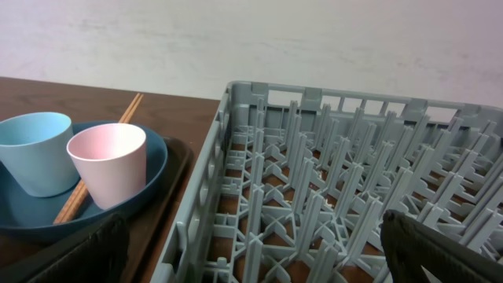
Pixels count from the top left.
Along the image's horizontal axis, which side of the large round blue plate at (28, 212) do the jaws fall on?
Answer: right
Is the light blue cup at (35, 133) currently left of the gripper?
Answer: yes
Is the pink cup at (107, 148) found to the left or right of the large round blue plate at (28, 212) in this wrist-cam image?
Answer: right
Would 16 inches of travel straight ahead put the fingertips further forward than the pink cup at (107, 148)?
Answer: yes
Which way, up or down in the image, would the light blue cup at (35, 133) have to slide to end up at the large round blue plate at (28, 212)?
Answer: down
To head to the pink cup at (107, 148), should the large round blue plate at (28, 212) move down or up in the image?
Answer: up
